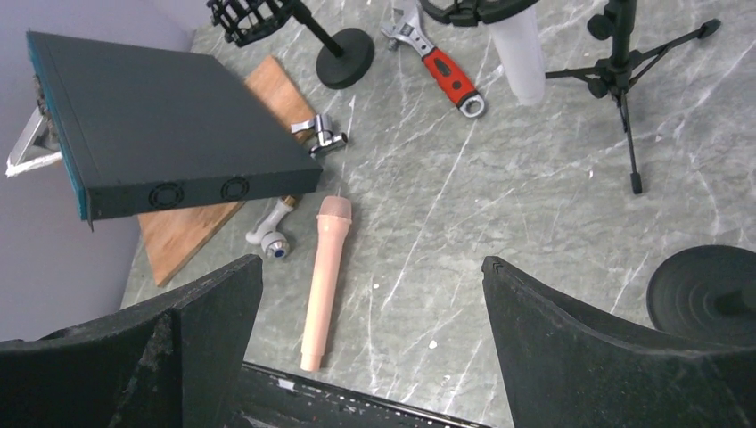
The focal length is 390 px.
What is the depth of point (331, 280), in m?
0.522
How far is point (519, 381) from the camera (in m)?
0.106
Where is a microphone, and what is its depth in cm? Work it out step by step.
Location: (334, 218)
Edges: (316, 370), (336, 196)
Size in the image = √((336 − 316)² + (370 − 196)²) = 175 px
True size ≈ 23.2 cm
Depth = focal length × true size / size in the image = 390 × 23.2 / 175 = 51.7 cm
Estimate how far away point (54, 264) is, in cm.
72.3
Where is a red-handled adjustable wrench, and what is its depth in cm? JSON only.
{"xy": [405, 33], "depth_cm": 59.1}
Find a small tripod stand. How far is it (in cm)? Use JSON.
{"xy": [612, 24], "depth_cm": 30.8}
